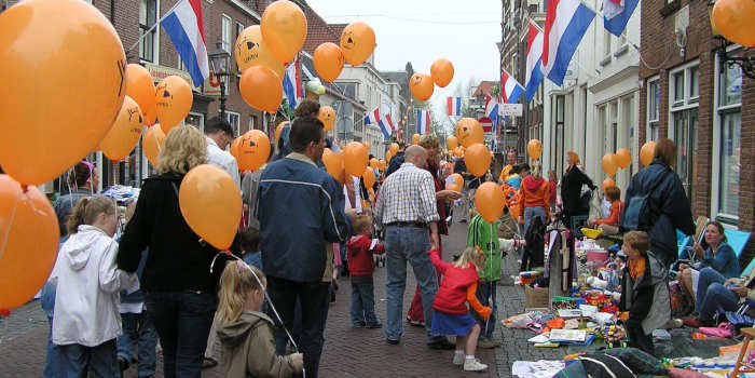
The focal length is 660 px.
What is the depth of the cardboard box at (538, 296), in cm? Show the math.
Edges: (525, 297), (549, 297)
Physical span ≈ 28.7 cm
Span in pixels = 549 - 525 = 24 px
Depth = focal length × physical span / span in pixels = 660 × 28.7 / 24 = 789.2 cm
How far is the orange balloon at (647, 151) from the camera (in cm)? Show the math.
Edges: (649, 140), (644, 166)
Physical span ≈ 38.5 cm
Span in pixels = √((649 - 644)² + (166 - 140)²) = 26 px
Depth = focal length × physical span / span in pixels = 660 × 38.5 / 26 = 977.3 cm
